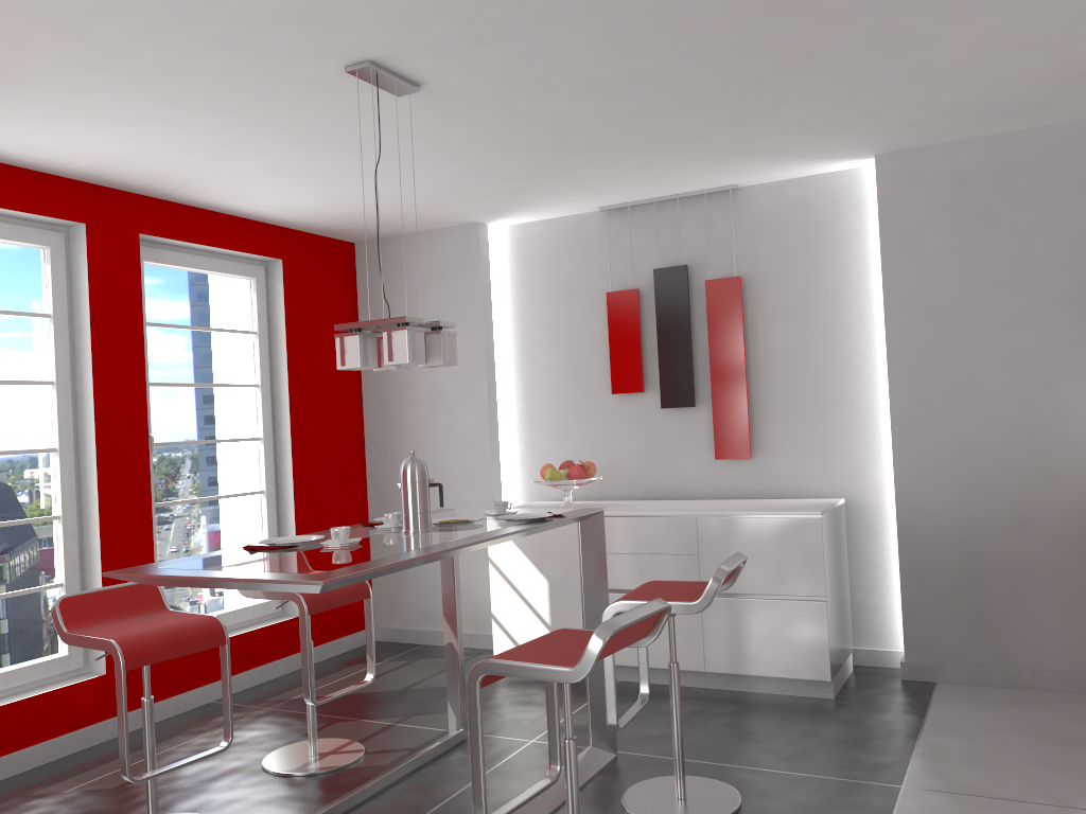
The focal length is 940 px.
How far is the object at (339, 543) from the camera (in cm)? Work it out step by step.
Opposite edges: (322, 541), (364, 538)
Physical size: about 13.5 cm
Size in pixels = sqrt((364 - 322)^2 + (541 - 538)^2) = 42 px
Depth = focal length * physical size / size in pixels = 940 * 13.5 / 42 = 302.1 cm
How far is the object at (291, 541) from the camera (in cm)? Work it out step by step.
Opposite edges: (249, 545), (322, 540)
Physical size: about 24.4 cm
Size in pixels = sqrt((322 - 249)^2 + (545 - 540)^2) = 73 px
Depth = focal length * physical size / size in pixels = 940 * 24.4 / 73 = 314.2 cm
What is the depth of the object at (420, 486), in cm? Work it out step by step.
Opposite edges: (413, 450), (421, 531)
Physical size: about 28.8 cm
Size in pixels = sqrt((421 - 413)^2 + (531 - 450)^2) = 81 px
Depth = focal length * physical size / size in pixels = 940 * 28.8 / 81 = 334.2 cm
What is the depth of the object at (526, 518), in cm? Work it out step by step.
Opposite edges: (496, 517), (556, 516)
Physical size: about 22.3 cm
Size in pixels = sqrt((556 - 496)^2 + (517 - 516)^2) = 60 px
Depth = focal length * physical size / size in pixels = 940 * 22.3 / 60 = 349.4 cm
